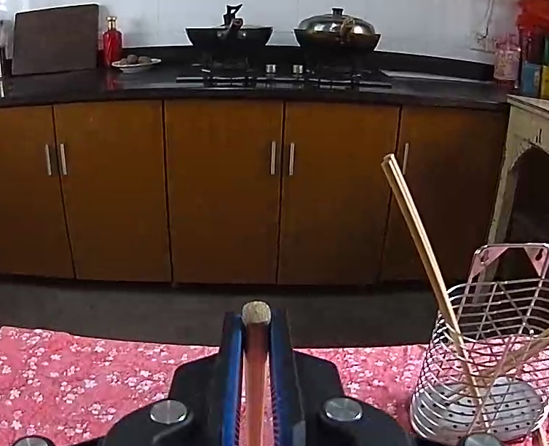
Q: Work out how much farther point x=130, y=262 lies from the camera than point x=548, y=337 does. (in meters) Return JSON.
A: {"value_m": 1.2}
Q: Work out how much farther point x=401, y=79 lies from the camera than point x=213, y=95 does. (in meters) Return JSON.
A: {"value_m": 0.3}
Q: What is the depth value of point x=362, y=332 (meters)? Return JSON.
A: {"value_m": 1.4}
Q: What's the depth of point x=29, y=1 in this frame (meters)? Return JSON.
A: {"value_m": 1.6}
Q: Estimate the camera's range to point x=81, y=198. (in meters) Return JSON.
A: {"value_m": 1.4}
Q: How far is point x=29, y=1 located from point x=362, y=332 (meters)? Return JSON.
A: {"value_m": 1.9}
